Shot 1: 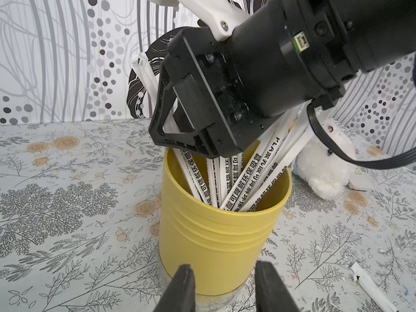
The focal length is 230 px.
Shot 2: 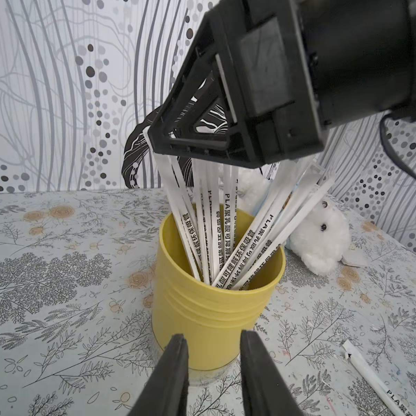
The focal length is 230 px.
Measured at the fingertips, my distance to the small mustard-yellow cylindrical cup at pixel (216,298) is 3 inches.
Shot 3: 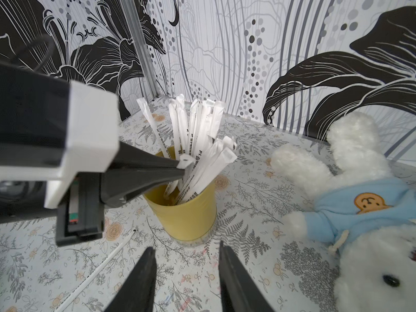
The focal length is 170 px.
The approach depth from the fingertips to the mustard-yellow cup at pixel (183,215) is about 5 inches.
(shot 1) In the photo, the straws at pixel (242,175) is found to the right of the gripper.
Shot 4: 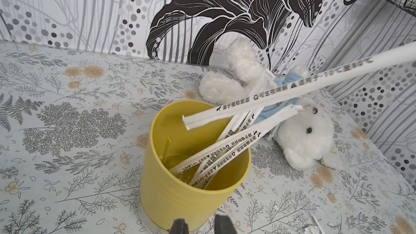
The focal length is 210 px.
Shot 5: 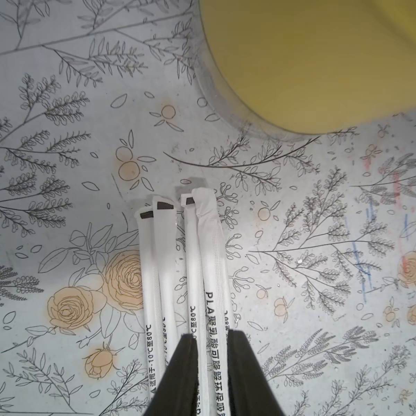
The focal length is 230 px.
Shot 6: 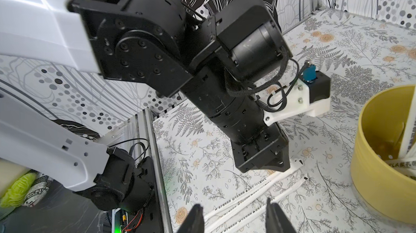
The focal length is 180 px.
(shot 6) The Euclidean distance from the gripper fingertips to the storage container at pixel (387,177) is 7 inches.
